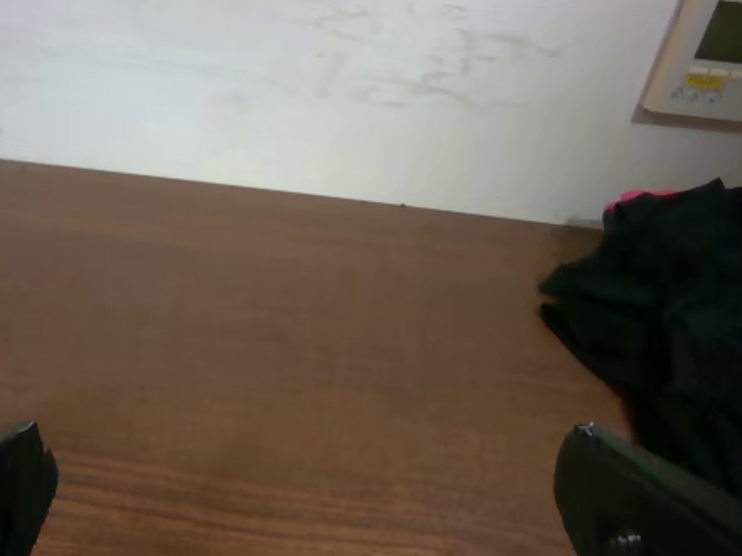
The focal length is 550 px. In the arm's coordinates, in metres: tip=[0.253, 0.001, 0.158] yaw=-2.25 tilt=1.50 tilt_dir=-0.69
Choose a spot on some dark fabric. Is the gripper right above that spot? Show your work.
Dark fabric: pixel (698, 310)
Going straight down, the gripper lands: below the image
Gap right in the image ≈ 0.292 m
Gap up in the image ≈ 0.249 m
Image right, in the arm's axes = (cos(yaw), sin(yaw)) = (cos(-2.25), sin(-2.25)) = (-0.628, -0.778)
Image up, in the arm's axes = (-sin(yaw), cos(yaw)) = (0.778, -0.628)
Move = gap right * image right + gap up * image up = 0.292 * (-0.628, -0.778) + 0.249 * (0.778, -0.628) = (0.010, -0.384) m
New position = tip + move = (0.253, 0.001) + (0.010, -0.384) = (0.263, -0.383) m
Length of the move = sqrt(0.010^2 + (-0.384)^2) = 0.384 m
Lined up (within 0.02 m)? 0.384 >= 0.02, so no
